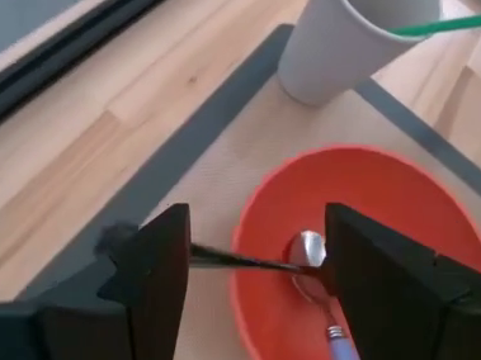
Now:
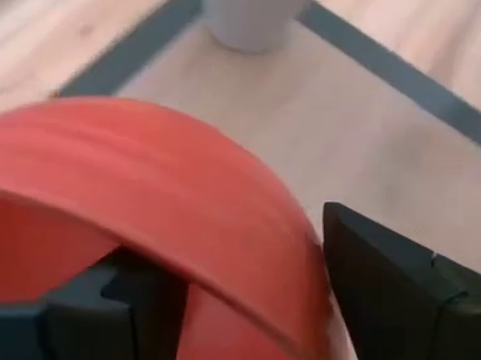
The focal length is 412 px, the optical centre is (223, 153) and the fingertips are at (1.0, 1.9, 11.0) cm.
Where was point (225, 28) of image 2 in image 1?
[293, 83]
